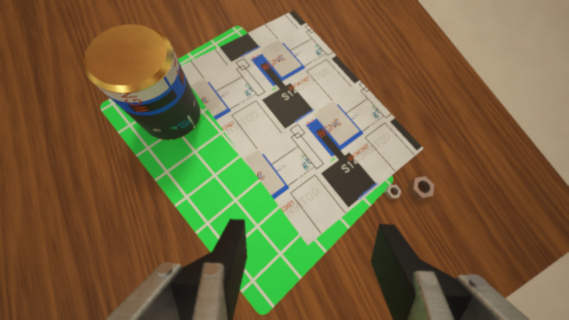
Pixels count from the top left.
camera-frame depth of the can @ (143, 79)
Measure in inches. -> Approx. 7.8 in.
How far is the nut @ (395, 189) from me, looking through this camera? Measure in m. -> Approx. 0.301 m.
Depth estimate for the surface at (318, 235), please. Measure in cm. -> Approx. 27.8 cm.
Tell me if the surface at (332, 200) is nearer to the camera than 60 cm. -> Yes.
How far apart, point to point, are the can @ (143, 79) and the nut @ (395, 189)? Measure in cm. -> Approx. 30.0 cm.
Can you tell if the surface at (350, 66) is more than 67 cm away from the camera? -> No.
